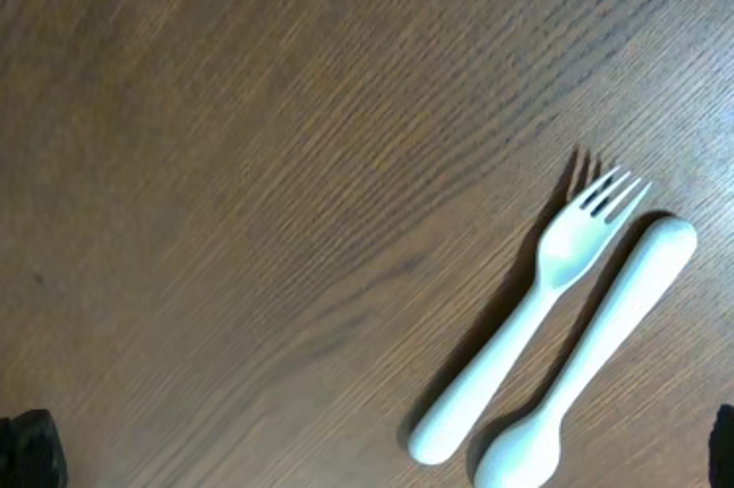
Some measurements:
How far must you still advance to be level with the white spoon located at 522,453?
~5.8 in
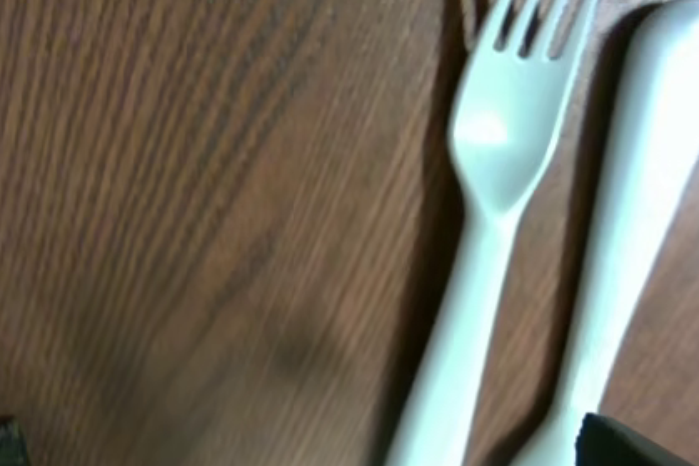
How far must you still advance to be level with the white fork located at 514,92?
~2.0 in
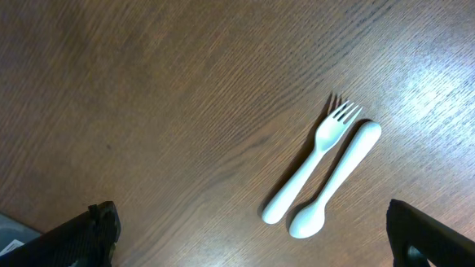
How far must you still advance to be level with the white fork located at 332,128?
~6.2 in
